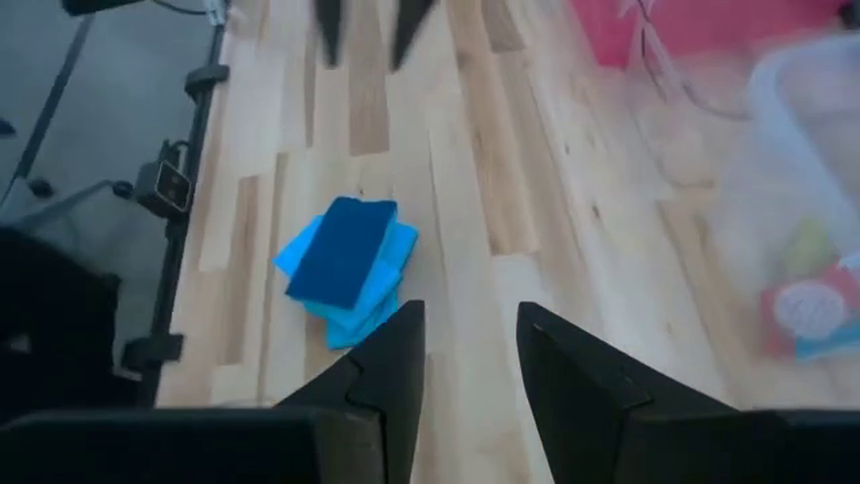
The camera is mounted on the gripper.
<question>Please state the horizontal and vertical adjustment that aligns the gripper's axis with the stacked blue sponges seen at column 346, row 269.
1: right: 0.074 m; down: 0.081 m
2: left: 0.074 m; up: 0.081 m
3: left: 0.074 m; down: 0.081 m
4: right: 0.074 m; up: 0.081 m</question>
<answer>3</answer>
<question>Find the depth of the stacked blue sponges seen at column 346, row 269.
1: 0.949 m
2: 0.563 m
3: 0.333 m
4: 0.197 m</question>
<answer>3</answer>
